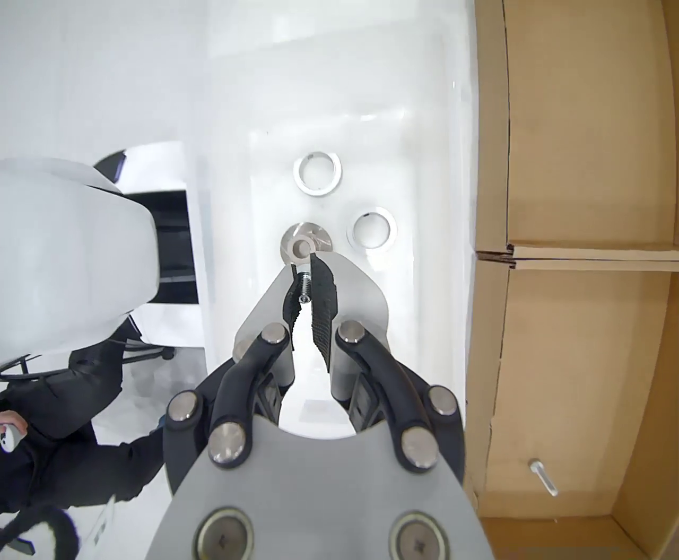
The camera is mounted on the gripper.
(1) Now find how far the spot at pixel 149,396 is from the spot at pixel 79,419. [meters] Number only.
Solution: 0.504
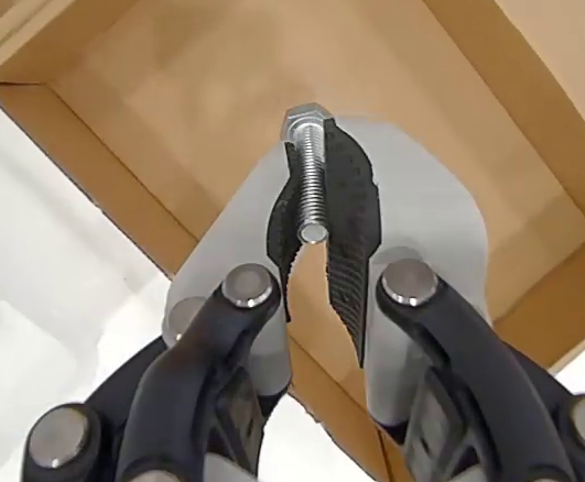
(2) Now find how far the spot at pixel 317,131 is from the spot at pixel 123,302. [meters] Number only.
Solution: 0.264
